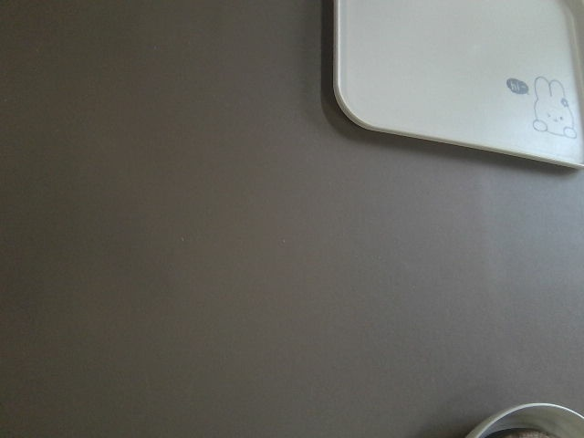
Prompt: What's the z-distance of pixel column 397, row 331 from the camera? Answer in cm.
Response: 32.0 cm

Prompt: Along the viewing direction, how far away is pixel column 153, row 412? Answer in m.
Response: 0.253 m

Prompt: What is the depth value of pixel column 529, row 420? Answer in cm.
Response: 33.0 cm

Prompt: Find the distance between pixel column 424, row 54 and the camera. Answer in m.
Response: 0.379 m

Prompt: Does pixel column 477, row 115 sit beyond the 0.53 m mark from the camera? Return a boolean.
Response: false

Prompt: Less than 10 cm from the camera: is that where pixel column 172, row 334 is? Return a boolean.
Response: false

